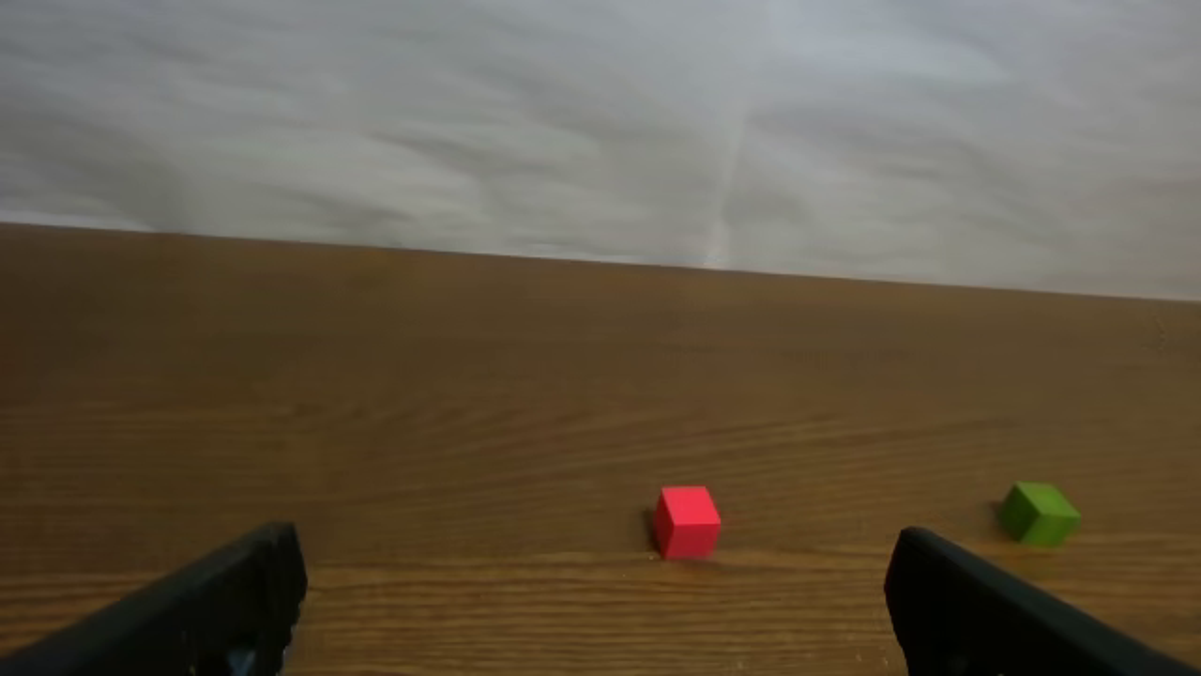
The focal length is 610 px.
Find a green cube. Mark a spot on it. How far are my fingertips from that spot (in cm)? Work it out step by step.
Where the fingertips would meet: at (590, 563), depth ≈ 9.7 cm
Green cube: at (1036, 511), depth ≈ 35.8 cm
Forward = object depth - fingertip depth = 35.8 - 9.7 = 26.1 cm
Right of the fingertips ≈ 26.6 cm
Down from the fingertips ≈ 6.7 cm
Total distance = √(forward² + right² + down²) = √(26.1² + 26.6² + 6.7²) = 37.9 cm
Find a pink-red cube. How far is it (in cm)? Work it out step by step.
Position in the image: (689, 522)
Opposite edges: (686, 487), (686, 558)
Span in the image = 558 - 487 = 71 px
True span ≈ 3.7 cm
Distance from the camera = focal length × true span / span in the image = 610 × 3.7 / 71 = 31.8 cm
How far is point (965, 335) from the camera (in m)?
0.627
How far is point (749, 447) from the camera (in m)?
0.413
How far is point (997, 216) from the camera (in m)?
0.699
